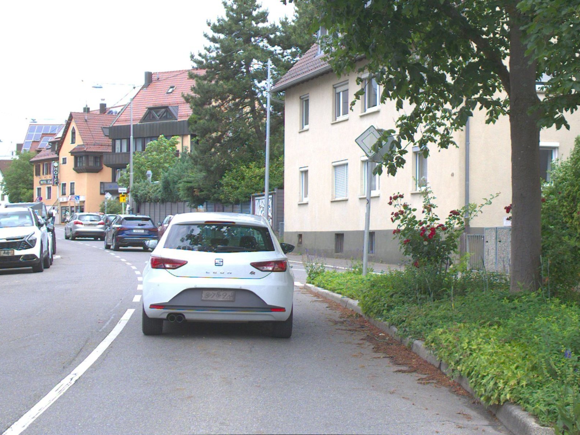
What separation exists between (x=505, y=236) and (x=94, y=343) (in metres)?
21.0

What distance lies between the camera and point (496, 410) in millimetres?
8859

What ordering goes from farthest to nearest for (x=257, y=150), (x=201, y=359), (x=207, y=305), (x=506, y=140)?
(x=257, y=150) → (x=506, y=140) → (x=207, y=305) → (x=201, y=359)

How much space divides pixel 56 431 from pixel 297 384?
2777 mm

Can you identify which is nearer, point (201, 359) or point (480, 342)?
point (480, 342)

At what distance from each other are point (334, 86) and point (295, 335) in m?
33.3

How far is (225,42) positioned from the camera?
5854 cm

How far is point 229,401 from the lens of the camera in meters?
9.29

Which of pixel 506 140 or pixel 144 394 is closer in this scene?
pixel 144 394

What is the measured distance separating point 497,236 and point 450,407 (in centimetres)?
2431

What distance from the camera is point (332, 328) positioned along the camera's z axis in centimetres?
1594

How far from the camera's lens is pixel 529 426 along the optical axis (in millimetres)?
7948

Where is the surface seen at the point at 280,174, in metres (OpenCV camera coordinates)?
(-0.45, -1.97, 56.99)

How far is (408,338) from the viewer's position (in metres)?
13.9

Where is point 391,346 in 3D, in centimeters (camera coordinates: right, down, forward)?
(113, 142, 1378)

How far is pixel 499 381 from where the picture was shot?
29.0ft

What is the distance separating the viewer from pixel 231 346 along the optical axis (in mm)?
13313

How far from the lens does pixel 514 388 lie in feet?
28.4

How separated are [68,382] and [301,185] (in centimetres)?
4031

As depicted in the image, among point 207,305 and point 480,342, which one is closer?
point 480,342

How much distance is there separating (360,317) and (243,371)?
6198mm

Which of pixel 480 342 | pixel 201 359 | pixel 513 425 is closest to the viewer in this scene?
pixel 513 425

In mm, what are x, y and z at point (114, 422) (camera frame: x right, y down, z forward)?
(-1194, 1381, 8419)
